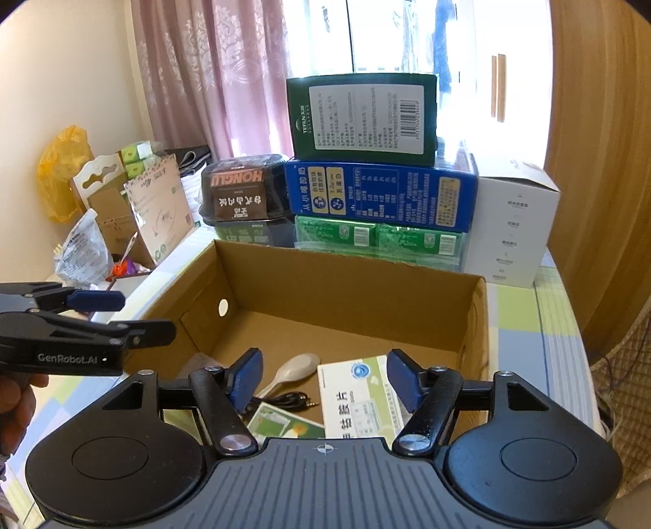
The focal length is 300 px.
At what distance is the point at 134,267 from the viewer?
1.039m

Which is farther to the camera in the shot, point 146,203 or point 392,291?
point 146,203

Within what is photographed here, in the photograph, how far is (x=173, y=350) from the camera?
1.065 ft

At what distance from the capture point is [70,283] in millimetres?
873

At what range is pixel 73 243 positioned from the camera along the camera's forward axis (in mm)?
858

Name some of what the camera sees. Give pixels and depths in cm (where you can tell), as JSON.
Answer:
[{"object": "black cable", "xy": [285, 401]}, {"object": "green packet", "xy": [281, 423], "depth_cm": 28.3}, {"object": "pale spoon", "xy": [297, 366], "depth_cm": 35.3}, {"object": "open cardboard box", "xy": [346, 285], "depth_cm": 34.7}]

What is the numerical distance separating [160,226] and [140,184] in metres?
0.223

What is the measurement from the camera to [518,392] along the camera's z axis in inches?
2.90

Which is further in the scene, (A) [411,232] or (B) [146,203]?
(B) [146,203]

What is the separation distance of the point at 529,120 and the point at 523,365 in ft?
1.725

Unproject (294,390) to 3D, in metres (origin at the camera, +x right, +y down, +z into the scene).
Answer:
(-0.036, 0.129, 0.343)

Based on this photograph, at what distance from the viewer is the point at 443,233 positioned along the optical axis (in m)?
0.410

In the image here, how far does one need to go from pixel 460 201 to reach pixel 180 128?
1781 millimetres

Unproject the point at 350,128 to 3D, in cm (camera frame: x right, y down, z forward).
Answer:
(3.4, -20.0, 36.3)

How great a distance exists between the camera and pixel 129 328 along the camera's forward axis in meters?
0.158

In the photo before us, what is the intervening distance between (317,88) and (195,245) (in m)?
0.438

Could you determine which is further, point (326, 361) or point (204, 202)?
point (204, 202)

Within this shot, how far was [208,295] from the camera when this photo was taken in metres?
0.381
